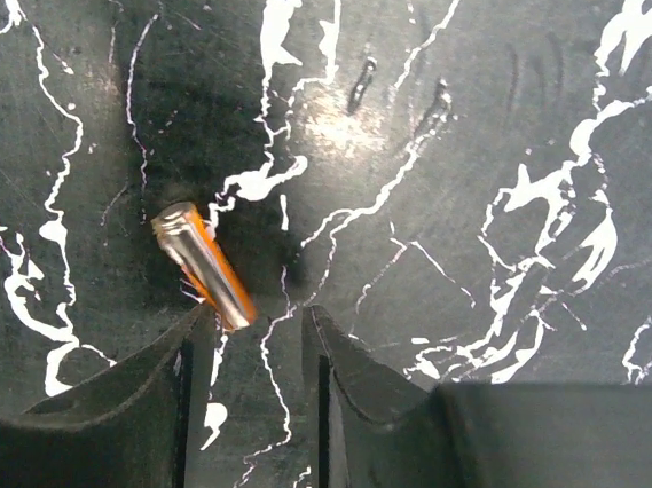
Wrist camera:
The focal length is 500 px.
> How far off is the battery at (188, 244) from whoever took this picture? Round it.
13 cm from the camera.
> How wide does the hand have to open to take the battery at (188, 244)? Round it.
1 cm, roughly.
